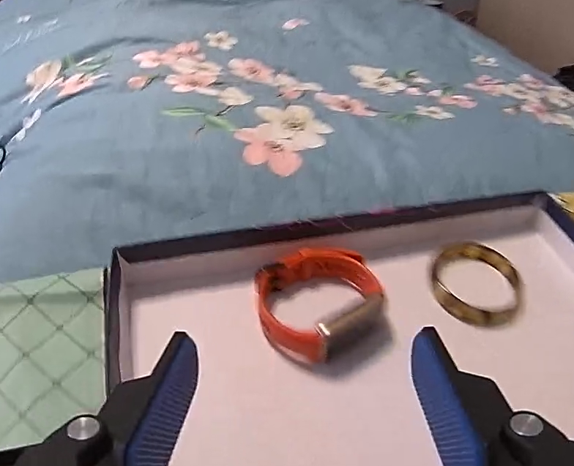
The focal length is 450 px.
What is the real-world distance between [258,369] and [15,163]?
0.400 metres

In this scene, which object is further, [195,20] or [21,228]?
[195,20]

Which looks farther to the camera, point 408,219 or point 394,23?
point 394,23

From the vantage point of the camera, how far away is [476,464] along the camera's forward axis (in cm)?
6.8

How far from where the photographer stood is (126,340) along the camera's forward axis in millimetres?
218

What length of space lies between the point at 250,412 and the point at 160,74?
51.4 centimetres

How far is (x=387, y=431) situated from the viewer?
190 mm

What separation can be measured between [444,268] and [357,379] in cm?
10.2

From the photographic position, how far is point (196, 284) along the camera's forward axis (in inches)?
9.73

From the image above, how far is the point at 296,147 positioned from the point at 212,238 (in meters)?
0.274

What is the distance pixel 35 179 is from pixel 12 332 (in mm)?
247

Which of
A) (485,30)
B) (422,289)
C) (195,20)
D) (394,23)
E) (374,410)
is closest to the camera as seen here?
(374,410)

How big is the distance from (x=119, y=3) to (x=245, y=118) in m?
0.711

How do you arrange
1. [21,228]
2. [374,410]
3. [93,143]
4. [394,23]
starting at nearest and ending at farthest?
[374,410] < [21,228] < [93,143] < [394,23]

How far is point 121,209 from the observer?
1.314ft

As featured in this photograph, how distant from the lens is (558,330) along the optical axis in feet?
0.775

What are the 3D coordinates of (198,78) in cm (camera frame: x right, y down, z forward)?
(-12.5, -21.3, 59.3)

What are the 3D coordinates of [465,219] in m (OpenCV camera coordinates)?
(0.119, -0.009, 0.286)

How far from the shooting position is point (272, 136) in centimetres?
50.8

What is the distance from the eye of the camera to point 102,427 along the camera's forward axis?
74 millimetres

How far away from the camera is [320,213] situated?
1.421 ft

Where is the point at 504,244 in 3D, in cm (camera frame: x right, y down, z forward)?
(15.4, 0.9, 29.5)

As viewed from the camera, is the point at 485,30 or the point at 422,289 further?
the point at 485,30
